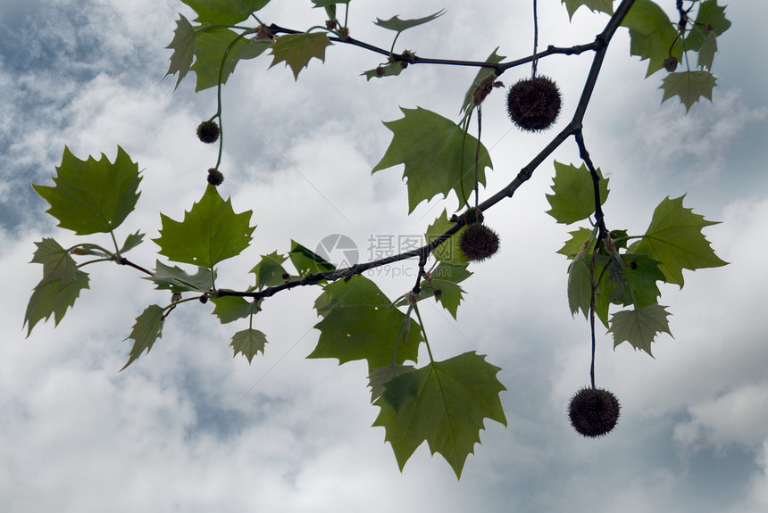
Measured side to side, is the green maple-like leaf at x=441, y=408 larger than 0.1 m? Answer: no
I'm curious how wide the spiky seed pod at x=534, y=103 is. Answer: 0.029 m
Along the viewing direction, how far away is the spiky seed pod at x=534, y=103? Answer: 0.342 m
Tell me the distance from the viewpoint to the green maple-like leaf at x=441, y=408. Answer: 0.354 m
